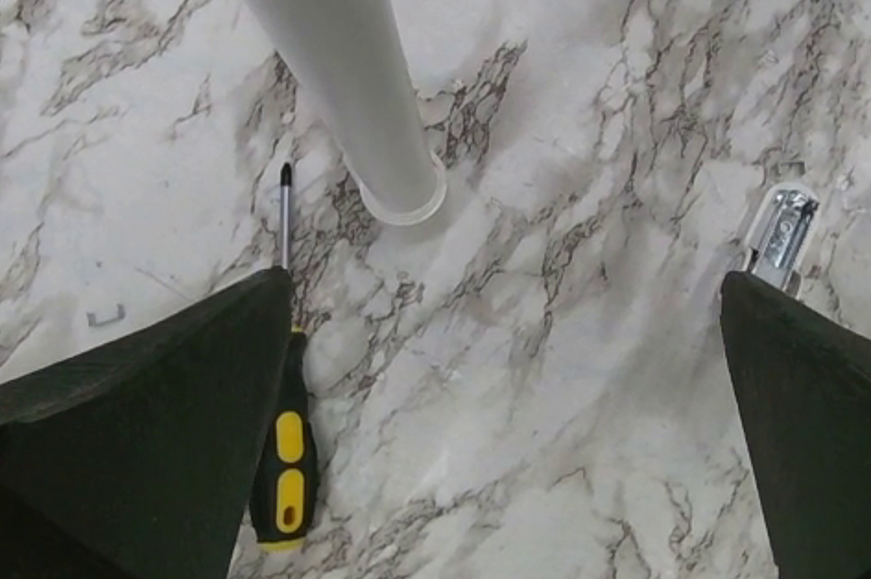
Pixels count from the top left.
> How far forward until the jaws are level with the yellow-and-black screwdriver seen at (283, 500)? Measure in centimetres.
I'd say 0.6 centimetres.
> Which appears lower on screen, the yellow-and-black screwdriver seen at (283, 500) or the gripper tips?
The yellow-and-black screwdriver seen at (283, 500) is lower in the camera image.
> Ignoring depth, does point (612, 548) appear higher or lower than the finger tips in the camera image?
Point (612, 548) is lower in the camera image.
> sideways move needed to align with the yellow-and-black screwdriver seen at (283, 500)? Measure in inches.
Roughly 3.5 inches left.
